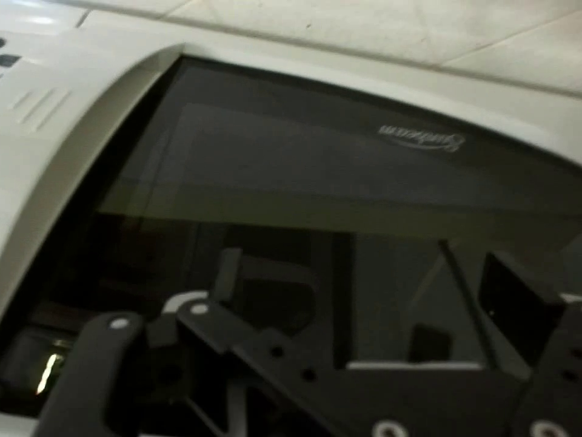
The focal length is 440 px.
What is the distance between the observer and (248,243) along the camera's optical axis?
0.193 m

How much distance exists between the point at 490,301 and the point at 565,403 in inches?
3.22

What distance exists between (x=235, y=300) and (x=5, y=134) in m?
0.125

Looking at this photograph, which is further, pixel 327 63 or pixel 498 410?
pixel 327 63

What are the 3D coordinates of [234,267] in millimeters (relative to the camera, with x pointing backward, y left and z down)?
(-142, 18, 16)

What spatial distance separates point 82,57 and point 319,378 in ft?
0.678

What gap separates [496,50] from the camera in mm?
278

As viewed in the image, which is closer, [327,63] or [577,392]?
[577,392]

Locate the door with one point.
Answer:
(24,164)

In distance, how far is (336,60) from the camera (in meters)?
0.276

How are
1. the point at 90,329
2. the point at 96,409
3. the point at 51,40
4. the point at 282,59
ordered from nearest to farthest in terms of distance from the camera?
the point at 96,409
the point at 90,329
the point at 51,40
the point at 282,59

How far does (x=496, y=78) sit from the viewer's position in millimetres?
296

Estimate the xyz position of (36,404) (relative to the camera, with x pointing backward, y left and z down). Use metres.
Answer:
(-0.141, 0.082, 0.060)

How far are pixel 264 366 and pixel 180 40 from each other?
0.231 m

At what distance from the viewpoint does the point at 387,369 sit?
0.320 feet

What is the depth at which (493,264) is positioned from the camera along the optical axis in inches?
6.08

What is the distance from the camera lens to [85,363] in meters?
0.093

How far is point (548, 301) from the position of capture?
5.02 inches
